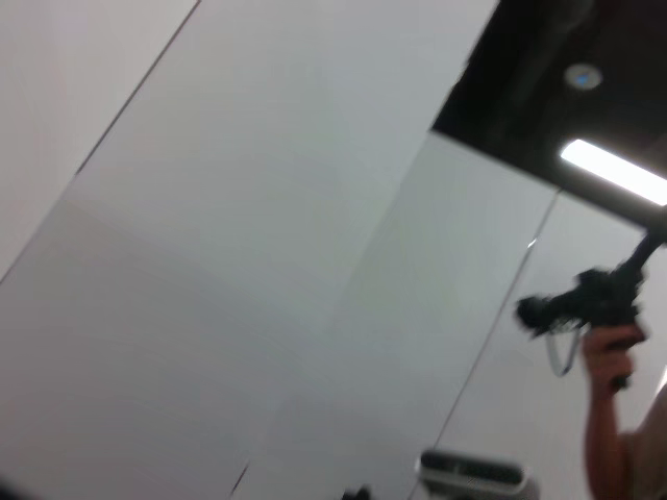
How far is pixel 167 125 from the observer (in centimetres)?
91.7

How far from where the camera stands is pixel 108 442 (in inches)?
31.48

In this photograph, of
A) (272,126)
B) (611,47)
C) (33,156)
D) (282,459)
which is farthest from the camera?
(611,47)

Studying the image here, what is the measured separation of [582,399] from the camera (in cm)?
147.6

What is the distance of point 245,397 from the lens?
83.6 cm

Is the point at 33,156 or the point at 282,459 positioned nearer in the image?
the point at 33,156

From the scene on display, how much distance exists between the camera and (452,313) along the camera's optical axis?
1.521 meters

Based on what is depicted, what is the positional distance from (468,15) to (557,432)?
93.8 centimetres

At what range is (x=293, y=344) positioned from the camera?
862mm

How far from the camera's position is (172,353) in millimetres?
836

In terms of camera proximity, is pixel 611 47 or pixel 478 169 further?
pixel 611 47

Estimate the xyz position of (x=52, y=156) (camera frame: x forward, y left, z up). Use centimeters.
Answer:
(81.0, 34.7, 12.2)

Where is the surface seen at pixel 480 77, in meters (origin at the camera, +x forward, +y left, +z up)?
(4.914, -1.183, 1.353)

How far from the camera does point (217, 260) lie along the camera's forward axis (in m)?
0.876

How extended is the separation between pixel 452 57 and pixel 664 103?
162.85 inches

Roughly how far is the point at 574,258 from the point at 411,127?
81.1 centimetres

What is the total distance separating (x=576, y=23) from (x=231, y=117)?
3921mm

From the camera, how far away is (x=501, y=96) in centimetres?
498.9

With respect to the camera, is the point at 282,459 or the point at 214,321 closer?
the point at 214,321

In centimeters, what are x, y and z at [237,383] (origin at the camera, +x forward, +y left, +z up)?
(83.9, 11.9, -17.3)

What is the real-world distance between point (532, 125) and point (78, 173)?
4818 mm

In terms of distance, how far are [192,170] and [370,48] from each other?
1.134 ft

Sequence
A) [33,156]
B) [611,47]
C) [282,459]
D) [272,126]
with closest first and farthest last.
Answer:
[33,156] → [272,126] → [282,459] → [611,47]
